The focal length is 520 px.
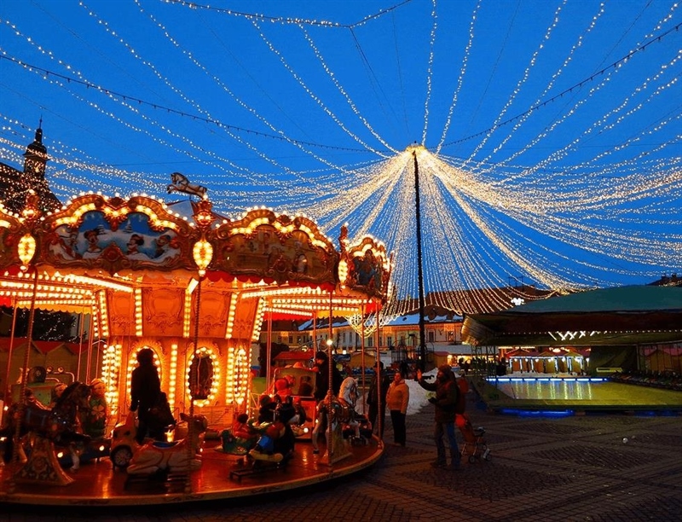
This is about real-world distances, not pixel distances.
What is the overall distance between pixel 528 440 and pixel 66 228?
982 cm

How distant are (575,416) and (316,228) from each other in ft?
39.7

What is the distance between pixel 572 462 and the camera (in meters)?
8.71

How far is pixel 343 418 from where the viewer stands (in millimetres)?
8422

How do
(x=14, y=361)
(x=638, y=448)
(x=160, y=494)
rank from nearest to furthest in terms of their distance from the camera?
(x=160, y=494), (x=638, y=448), (x=14, y=361)

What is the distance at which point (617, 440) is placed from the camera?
11.1 m

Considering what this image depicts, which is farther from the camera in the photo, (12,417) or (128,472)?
(12,417)

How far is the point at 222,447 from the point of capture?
7.64 m

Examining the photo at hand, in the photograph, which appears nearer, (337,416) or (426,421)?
(337,416)

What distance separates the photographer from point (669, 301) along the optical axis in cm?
1839

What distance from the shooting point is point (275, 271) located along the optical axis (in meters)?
7.93

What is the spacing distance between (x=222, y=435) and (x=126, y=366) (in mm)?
3776

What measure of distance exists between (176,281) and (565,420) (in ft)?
37.9

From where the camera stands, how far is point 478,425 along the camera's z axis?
1412 cm

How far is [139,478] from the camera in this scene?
6363mm

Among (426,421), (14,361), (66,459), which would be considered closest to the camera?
(66,459)

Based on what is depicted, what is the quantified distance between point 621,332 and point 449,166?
29.8 ft

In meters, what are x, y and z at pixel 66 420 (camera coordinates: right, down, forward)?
(-3.67, 2.13, 6.94)

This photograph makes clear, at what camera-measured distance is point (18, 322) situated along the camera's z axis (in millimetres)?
26797

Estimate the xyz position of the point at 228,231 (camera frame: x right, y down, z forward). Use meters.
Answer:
(-1.65, -0.43, 7.61)

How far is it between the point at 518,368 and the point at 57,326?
29.5 m

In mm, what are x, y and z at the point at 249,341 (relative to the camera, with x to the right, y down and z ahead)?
(-2032, 1786, 11539)

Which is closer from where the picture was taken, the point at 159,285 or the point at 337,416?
the point at 337,416
